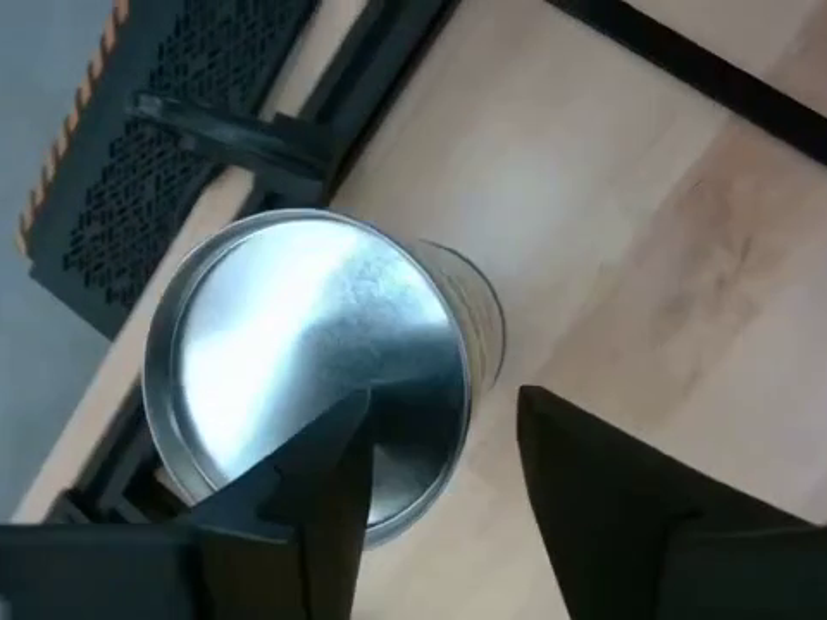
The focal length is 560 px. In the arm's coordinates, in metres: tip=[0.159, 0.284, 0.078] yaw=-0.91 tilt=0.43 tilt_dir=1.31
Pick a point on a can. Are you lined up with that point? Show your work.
Can: pixel (298, 360)
Going straight down, the gripper lands at: (441, 412)
Gap right in the picture ≈ -0.028 m
Gap up in the picture ≈ 0.010 m
Picture right, in the arm's axes = (cos(yaw), sin(yaw)) = (cos(-0.91), sin(-0.91)) = (0.614, -0.790)
Picture up, in the arm's axes = (-sin(yaw), cos(yaw)) = (0.790, 0.614)
Move = gap right × picture right + gap up × picture up = -0.028 × (0.614, -0.790) + 0.010 × (0.790, 0.614) = (-0.009, 0.028) m
Goal = tip + move = (0.159, 0.284) + (-0.009, 0.028) = (0.150, 0.312) m
Length of the move = √((-0.009)² + 0.028²) = 0.029 m
Lined up (within 0.02 m)? 0.029 ≥ 0.02, so no
